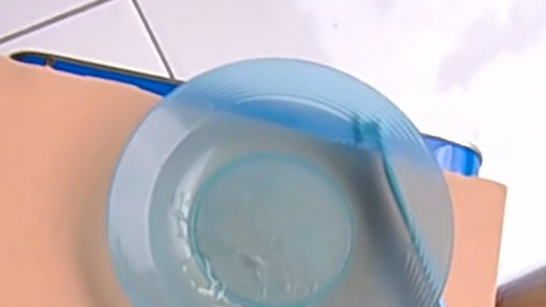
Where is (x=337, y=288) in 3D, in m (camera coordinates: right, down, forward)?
(0.026, 0.055, 0.301)

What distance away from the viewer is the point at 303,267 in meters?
0.30

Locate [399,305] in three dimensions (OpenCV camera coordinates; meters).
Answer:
(0.049, 0.059, 0.293)

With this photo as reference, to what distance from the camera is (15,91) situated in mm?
311

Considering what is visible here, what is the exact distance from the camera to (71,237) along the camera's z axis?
0.30 meters

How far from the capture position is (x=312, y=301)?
0.30m

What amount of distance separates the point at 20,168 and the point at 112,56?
326 mm

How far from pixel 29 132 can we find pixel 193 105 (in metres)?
0.07

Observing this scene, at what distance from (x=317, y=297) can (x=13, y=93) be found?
0.514 ft

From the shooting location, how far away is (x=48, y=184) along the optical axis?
30.1 centimetres

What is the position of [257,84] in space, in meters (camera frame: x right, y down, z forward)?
(-0.007, -0.029, 0.311)

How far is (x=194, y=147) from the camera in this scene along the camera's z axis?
0.30 meters

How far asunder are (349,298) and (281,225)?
41 mm

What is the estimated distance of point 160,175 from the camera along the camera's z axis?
0.30 m

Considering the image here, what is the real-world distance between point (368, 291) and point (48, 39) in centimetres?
40.1

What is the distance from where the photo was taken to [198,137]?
306 millimetres

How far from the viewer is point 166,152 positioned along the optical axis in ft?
0.98

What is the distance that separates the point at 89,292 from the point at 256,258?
7.1 centimetres
